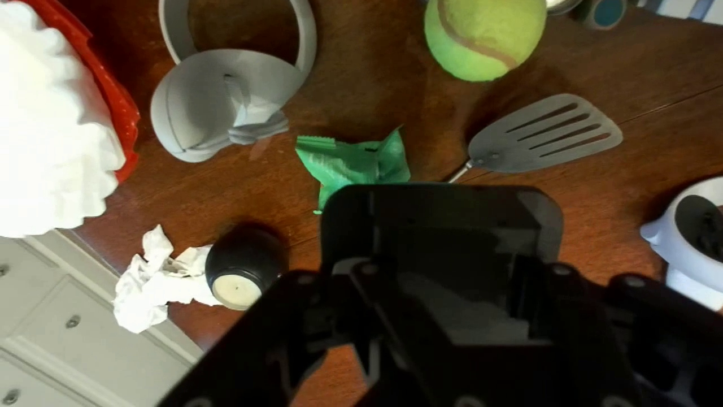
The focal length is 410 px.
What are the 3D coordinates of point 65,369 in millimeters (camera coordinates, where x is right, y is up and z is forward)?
(-940, -519, 1305)

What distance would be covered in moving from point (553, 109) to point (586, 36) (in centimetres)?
5.6

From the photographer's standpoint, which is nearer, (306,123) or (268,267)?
(306,123)

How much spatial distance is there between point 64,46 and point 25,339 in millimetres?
1425

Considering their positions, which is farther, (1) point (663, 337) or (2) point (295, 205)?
(2) point (295, 205)

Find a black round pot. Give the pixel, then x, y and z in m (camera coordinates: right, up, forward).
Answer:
[248, 265], at (-0.091, -0.048, 0.326)

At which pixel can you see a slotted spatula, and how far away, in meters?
(545, 135), 0.267 meters

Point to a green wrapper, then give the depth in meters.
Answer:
(356, 161), 0.291 meters

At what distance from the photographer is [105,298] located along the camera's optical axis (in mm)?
1456

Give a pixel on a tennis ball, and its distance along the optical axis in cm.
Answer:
(486, 36), 20.2 cm

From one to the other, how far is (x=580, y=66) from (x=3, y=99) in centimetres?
35.2

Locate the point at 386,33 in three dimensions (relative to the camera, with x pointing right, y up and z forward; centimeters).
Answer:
(1.4, 11.1, 26.9)

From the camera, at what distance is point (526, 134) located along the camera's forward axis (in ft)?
0.883

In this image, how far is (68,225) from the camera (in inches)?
10.81

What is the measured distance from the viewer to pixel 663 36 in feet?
0.848

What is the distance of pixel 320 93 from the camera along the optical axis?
29.5 cm

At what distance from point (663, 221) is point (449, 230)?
9.89 inches

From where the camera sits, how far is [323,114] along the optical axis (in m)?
0.305

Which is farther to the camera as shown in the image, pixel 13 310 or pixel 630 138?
pixel 13 310

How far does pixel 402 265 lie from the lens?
0.453 ft

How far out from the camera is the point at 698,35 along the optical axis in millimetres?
257
